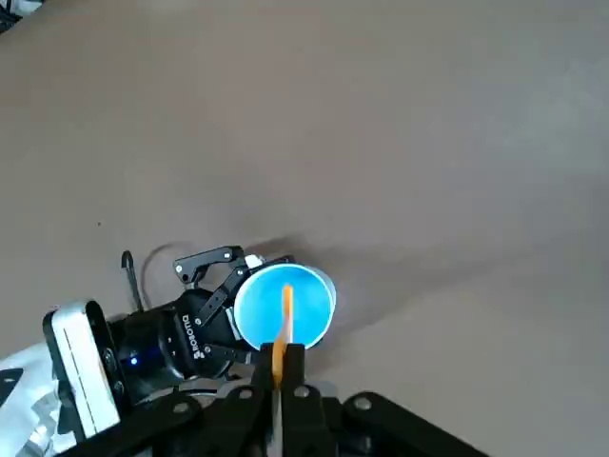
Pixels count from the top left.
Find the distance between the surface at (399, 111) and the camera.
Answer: 347 mm.
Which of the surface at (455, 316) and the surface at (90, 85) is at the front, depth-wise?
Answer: The surface at (455, 316).
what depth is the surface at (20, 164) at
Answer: 484 mm.
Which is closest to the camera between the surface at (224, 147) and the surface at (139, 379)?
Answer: The surface at (139, 379).
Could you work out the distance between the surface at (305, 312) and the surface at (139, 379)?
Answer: 152 mm.
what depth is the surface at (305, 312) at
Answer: 289 mm.
